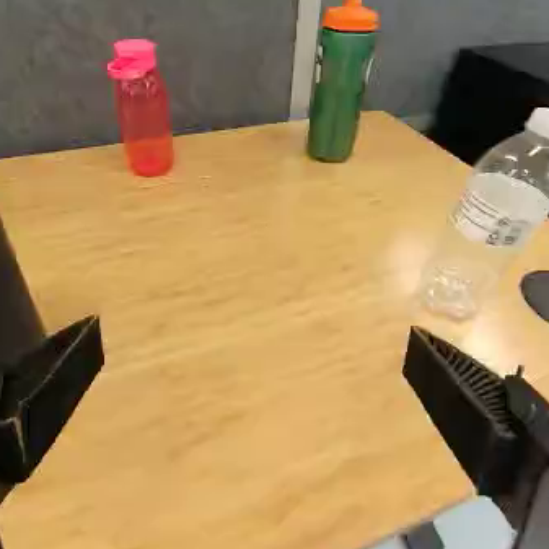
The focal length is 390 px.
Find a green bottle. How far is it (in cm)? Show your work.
Location: (344, 44)
Endpoints: (316, 74), (366, 81)
Span in pixels = √((366 − 316)² + (81 − 74)²) = 50 px
Physical span ≈ 6.9 cm
Depth = focal length × physical span ÷ span in pixels = 390 × 6.9 ÷ 50 = 53.8 cm
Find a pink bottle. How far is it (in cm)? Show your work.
Location: (142, 101)
Endpoints: (128, 40), (156, 174)
Span in pixels = √((156 − 128)² + (174 − 40)²) = 137 px
Physical span ≈ 17.0 cm
Depth = focal length × physical span ÷ span in pixels = 390 × 17.0 ÷ 137 = 48.4 cm
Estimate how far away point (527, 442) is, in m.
0.110
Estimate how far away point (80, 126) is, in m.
0.630
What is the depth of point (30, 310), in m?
0.276
